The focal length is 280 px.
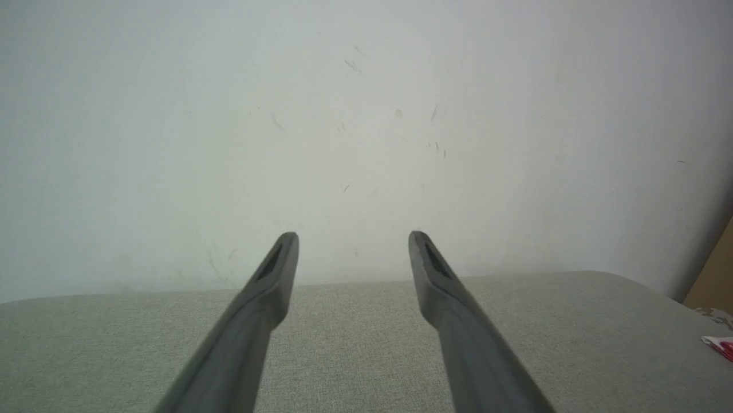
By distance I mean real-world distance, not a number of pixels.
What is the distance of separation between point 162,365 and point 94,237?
0.33 m

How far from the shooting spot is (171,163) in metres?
0.43

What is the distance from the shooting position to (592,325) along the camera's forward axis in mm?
355

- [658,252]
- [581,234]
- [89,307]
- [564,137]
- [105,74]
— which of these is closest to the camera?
[89,307]

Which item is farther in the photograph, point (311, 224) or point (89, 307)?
point (311, 224)

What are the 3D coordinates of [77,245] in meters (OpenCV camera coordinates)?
(-0.478, 0.074, 0.444)

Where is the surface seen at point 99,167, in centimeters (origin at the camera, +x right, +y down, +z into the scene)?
(-40.8, -5.0, 41.5)

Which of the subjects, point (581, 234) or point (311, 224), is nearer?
point (311, 224)

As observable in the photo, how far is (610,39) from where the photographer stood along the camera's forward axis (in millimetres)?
502

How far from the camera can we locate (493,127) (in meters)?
0.52

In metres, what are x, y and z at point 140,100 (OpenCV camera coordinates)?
(-0.328, -0.146, 0.398)

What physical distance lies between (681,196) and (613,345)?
0.66m

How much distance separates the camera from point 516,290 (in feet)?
1.42

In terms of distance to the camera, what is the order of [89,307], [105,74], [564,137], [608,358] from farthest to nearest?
[564,137] > [105,74] > [89,307] > [608,358]

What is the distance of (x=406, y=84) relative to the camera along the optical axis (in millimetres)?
464

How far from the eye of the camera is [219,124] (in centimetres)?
42.9

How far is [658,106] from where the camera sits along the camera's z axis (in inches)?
22.58

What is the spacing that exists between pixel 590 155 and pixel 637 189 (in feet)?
0.62

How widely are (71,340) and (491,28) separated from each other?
70.3cm

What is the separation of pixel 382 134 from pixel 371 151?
34 mm

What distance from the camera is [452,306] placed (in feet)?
0.24

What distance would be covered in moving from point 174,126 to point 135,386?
34.2 cm

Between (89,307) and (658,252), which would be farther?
(658,252)
